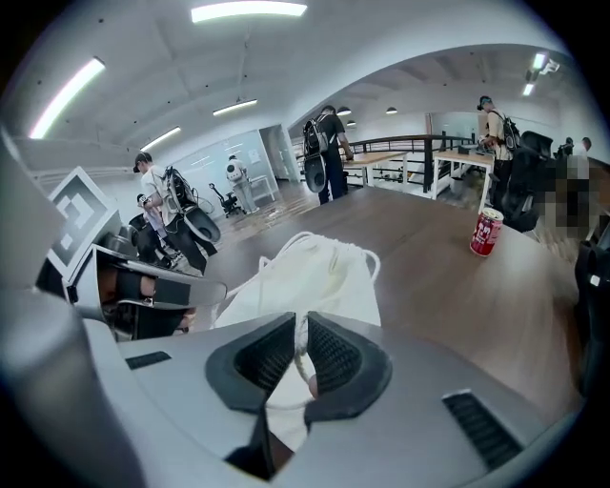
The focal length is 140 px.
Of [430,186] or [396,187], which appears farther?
[396,187]

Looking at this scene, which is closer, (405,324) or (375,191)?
(405,324)

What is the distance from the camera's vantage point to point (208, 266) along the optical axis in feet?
1.416

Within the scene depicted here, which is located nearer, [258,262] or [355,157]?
[258,262]

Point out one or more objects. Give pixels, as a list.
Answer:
- bag (310, 277)

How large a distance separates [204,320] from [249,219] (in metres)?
3.184

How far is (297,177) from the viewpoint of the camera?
534.7cm

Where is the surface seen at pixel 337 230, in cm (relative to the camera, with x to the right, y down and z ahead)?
(9.9, -3.0, 40.7)

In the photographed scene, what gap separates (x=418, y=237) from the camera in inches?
11.20

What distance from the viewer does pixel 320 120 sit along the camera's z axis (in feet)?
4.558

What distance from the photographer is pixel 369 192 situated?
0.591m

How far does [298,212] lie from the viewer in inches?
106.17

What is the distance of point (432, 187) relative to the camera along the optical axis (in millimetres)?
1849

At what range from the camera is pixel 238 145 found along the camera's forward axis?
13.078 ft

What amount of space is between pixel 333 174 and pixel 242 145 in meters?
4.064

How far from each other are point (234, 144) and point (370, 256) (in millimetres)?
5373

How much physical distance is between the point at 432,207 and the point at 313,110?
169.69 inches

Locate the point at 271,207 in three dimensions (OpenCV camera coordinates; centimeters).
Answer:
(-80.2, -82.3, 347.0)
